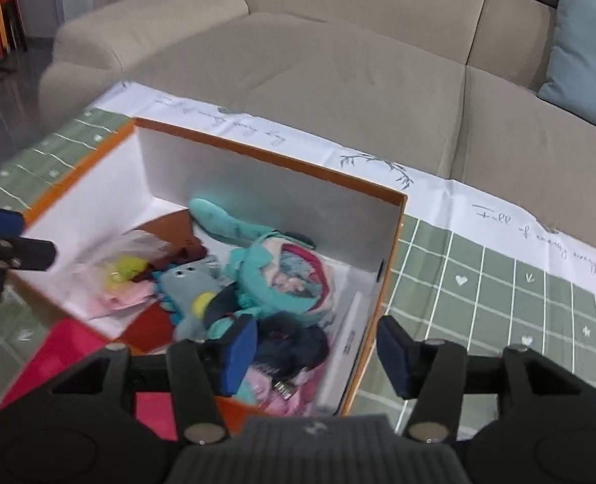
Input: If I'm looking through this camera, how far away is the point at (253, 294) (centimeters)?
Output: 29.4 centimeters
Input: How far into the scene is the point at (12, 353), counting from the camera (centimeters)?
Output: 28.1 centimeters
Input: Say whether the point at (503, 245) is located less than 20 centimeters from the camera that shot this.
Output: nope
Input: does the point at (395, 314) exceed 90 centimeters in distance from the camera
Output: nope
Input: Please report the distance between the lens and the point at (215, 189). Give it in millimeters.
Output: 380 millimeters
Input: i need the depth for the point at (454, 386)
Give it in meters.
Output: 0.077 meters
